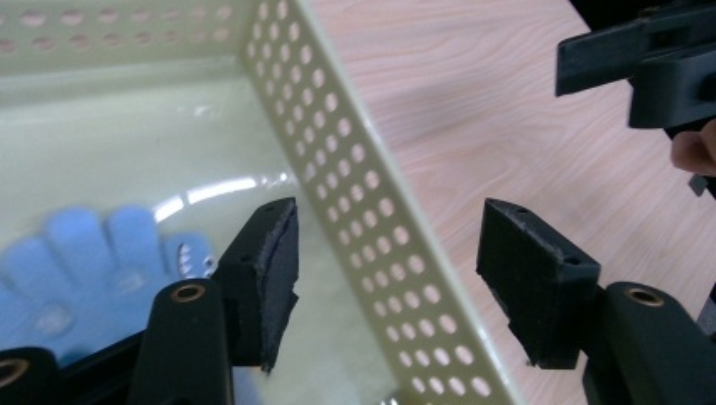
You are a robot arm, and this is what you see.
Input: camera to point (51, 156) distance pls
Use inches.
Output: 7.3 in or so.
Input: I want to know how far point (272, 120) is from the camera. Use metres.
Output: Maybe 0.239 m.
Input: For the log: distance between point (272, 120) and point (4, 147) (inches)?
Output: Somewhere around 5.3 in.
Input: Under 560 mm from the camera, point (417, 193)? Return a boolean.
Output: True
